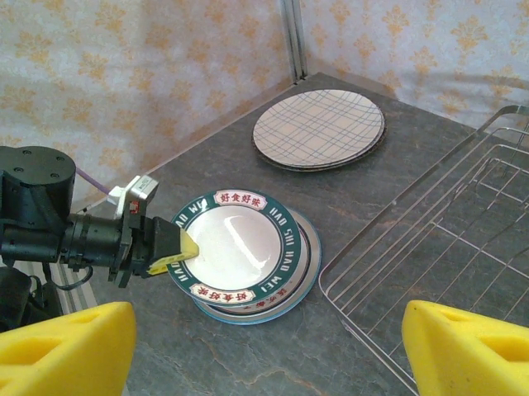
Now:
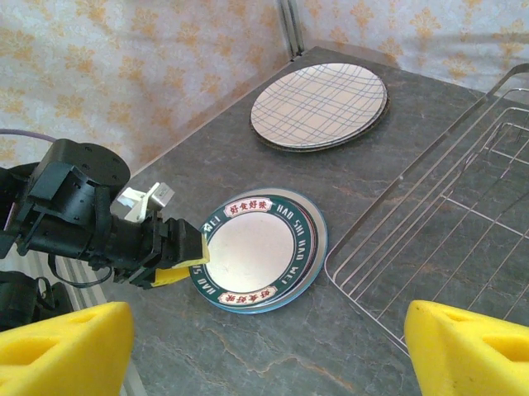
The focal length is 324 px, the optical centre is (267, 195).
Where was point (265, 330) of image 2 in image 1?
[255, 342]
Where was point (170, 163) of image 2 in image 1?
[170, 173]
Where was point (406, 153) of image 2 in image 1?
[399, 180]
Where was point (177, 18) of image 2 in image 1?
[189, 35]
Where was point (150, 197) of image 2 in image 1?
moved
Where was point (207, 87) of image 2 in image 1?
[211, 102]
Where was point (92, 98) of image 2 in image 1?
[101, 104]
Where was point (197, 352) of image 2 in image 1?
[186, 360]
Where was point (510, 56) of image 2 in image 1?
[499, 97]
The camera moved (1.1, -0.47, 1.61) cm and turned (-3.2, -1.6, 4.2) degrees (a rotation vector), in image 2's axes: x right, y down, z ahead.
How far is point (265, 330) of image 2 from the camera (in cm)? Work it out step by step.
In image 1: (255, 342)
Lens distortion: small
With the camera's turn undone = (255, 342) rotated by (3.2, 1.6, -4.2) degrees = (274, 321)
Disparity in x = 274 − 265 = 9 px, too small to triangulate
Estimated depth ≈ 40.7 cm
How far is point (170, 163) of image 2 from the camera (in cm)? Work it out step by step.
In image 1: (170, 173)
Lens distortion: small
With the camera's turn undone = (170, 173) rotated by (3.2, 1.6, -4.2) degrees = (177, 162)
Disparity in x = 177 − 170 = 7 px, too small to triangulate
Estimated depth ≈ 68.0 cm
